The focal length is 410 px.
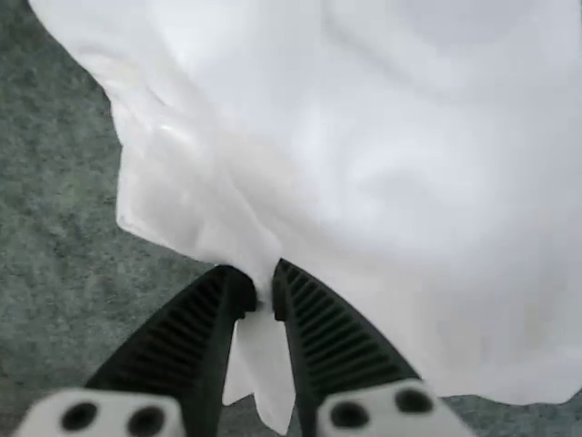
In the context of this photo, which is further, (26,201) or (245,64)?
(26,201)

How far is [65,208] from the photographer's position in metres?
0.175

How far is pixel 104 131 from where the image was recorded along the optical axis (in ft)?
0.512

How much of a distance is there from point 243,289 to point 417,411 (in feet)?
0.201

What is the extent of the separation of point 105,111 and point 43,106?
24 mm

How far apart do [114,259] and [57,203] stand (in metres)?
0.033

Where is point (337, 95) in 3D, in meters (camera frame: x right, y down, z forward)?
(0.017, -0.039, 0.137)

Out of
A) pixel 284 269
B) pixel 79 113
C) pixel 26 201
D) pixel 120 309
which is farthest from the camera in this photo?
pixel 120 309

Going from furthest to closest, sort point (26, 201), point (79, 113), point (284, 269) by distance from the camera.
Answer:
point (26, 201), point (79, 113), point (284, 269)

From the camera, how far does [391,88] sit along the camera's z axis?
0.444ft

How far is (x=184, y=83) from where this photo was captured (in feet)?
0.453

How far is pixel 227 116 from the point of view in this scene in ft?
0.464

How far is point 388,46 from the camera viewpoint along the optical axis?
130 mm

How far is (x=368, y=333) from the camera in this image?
9.6 cm

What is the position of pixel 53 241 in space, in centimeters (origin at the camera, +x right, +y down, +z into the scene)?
(-10.3, 1.3, 18.4)

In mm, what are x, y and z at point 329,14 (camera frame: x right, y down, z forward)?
(13, -61, 127)

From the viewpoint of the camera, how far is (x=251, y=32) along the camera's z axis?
13.0 centimetres

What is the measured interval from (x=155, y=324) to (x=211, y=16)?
0.094m

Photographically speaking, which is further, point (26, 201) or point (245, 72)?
point (26, 201)

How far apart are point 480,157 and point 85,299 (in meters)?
0.182

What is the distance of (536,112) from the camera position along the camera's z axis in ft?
0.440

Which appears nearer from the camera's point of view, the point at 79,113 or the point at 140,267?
the point at 79,113

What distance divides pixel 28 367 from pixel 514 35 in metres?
0.269
